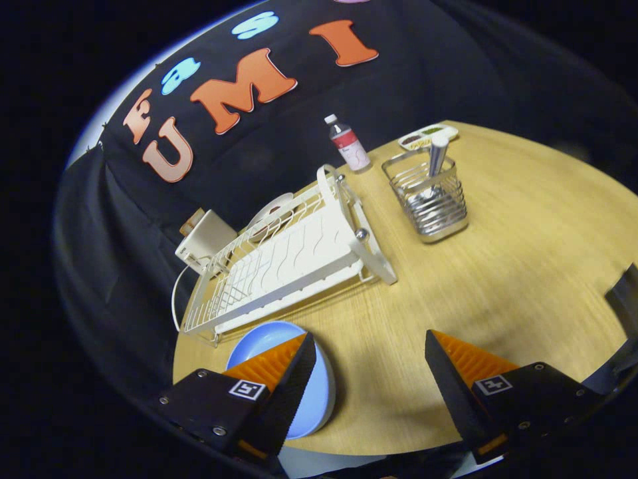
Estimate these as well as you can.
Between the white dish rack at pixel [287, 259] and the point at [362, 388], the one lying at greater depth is the white dish rack at pixel [287, 259].
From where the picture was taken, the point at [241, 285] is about 47.7 centimeters away.
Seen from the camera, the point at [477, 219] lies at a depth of 23.6 centimeters.
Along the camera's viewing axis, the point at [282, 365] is 10.1 centimeters out.
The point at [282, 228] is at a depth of 57.3 centimeters.
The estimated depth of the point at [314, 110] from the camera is 61.8 centimeters.
